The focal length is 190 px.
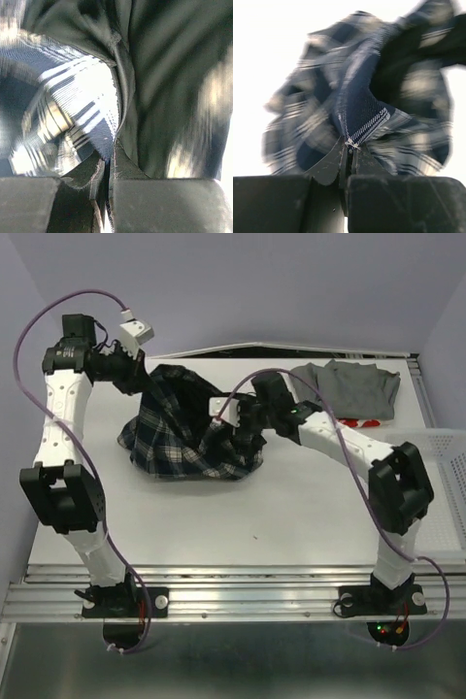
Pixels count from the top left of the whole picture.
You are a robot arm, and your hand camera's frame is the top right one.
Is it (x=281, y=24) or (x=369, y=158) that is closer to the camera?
(x=369, y=158)

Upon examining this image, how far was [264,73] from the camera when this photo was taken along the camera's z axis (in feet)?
1.303

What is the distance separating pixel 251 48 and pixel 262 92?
0.307 ft

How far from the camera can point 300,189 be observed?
35 millimetres

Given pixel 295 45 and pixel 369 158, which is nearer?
pixel 369 158

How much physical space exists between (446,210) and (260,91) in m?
0.418

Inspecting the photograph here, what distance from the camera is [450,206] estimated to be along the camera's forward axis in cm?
2.9

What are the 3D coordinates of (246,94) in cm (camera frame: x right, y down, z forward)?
(-20.6, -4.4, 39.1)

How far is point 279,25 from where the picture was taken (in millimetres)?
407

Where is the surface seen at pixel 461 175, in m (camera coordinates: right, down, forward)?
(0.247, 0.129, 0.402)

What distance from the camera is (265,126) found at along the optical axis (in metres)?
0.388

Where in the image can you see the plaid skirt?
(359, 97)

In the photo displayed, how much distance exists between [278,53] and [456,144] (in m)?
0.432

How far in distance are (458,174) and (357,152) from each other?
1.291 feet

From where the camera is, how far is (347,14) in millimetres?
418

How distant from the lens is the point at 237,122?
385mm

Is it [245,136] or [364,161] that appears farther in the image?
[245,136]

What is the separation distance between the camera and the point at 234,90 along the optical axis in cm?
39.0
